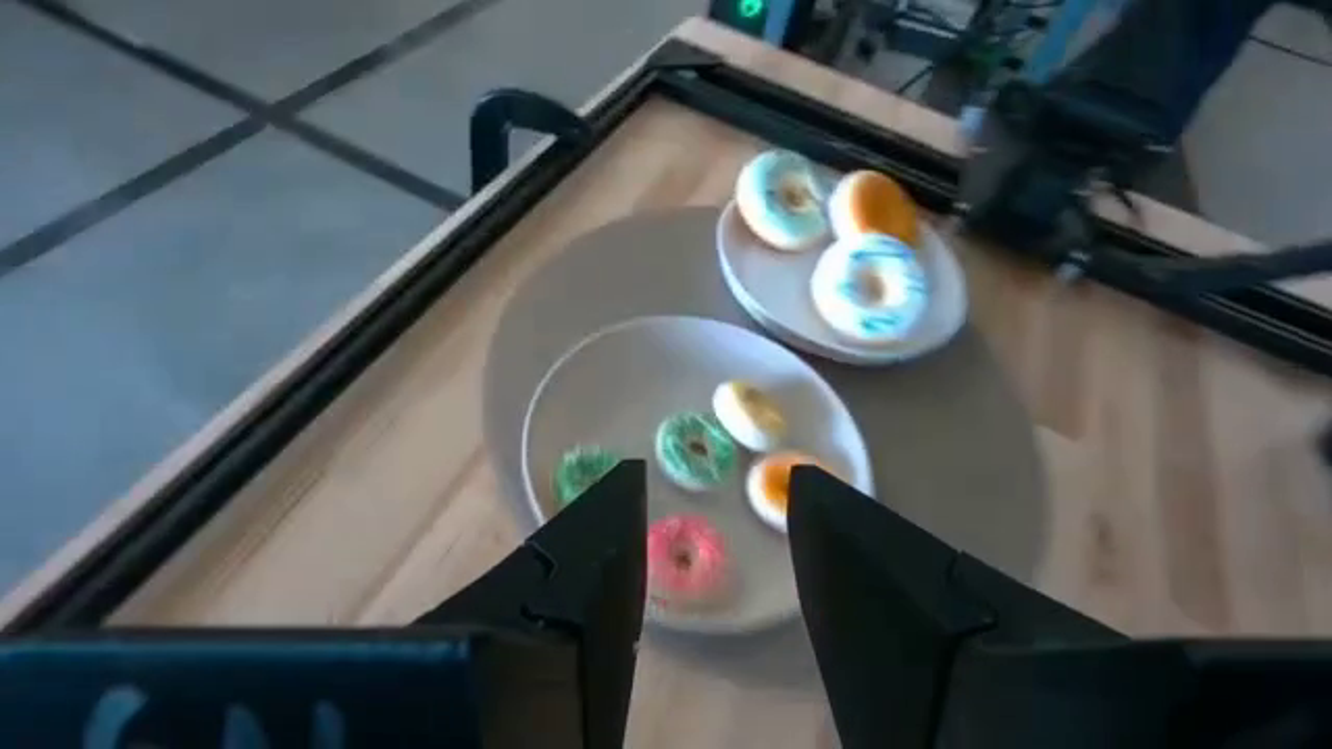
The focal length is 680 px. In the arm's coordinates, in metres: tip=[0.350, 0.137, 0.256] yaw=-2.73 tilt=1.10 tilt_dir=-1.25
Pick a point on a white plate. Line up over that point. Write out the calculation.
White plate: at (639, 373)
Where the gripper would land: below the picture
Error right in the picture ≈ 0.005 m
Error up in the picture ≈ 0.232 m
Picture right, in the arm's axes = (cos(yaw), sin(yaw)) = (cos(-2.73), sin(-2.73)) = (-0.916, -0.400)
Picture up, in the arm's axes = (-sin(yaw), cos(yaw)) = (0.400, -0.916)
Move = error right * picture right + error up * picture up = 0.005 * (-0.916, -0.400) + 0.232 * (0.400, -0.916) = (0.088, -0.215) m
Target = tip + move = (0.350, 0.137) + (0.088, -0.215) = (0.438, -0.078) m
Length of the move = sqrt(0.088^2 + (-0.215)^2) = 0.232 m
Lined up already (within 0.02 m)? 0.232 >= 0.02, so no
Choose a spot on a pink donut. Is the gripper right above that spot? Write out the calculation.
Pink donut: at (687, 544)
Where the gripper would land: below the picture
Error right in the picture ≈ 0.034 m
Error up in the picture ≈ 0.115 m
Picture right, in the arm's axes = (cos(yaw), sin(yaw)) = (cos(-2.73), sin(-2.73)) = (-0.916, -0.400)
Picture up, in the arm's axes = (-sin(yaw), cos(yaw)) = (0.400, -0.916)
Move = error right * picture right + error up * picture up = 0.034 * (-0.916, -0.400) + 0.115 * (0.400, -0.916) = (0.015, -0.119) m
Target = tip + move = (0.350, 0.137) + (0.015, -0.119) = (0.365, 0.018) m
Length of the move = sqrt(0.015^2 + (-0.119)^2) = 0.120 m
Lined up (within 0.02 m)? 0.120 >= 0.02, so no
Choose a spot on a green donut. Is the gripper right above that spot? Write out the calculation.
Green donut: at (696, 448)
Where the gripper would land: below the picture
Error right in the picture ≈ 0.040 m
Error up in the picture ≈ 0.176 m
Picture right, in the arm's axes = (cos(yaw), sin(yaw)) = (cos(-2.73), sin(-2.73)) = (-0.916, -0.400)
Picture up, in the arm's axes = (-sin(yaw), cos(yaw)) = (0.400, -0.916)
Move = error right * picture right + error up * picture up = 0.040 * (-0.916, -0.400) + 0.176 * (0.400, -0.916) = (0.034, -0.177) m
Target = tip + move = (0.350, 0.137) + (0.034, -0.177) = (0.384, -0.040) m
Length of the move = sqrt(0.034^2 + (-0.177)^2) = 0.180 m
Lined up (within 0.02 m)? 0.180 >= 0.02, so no
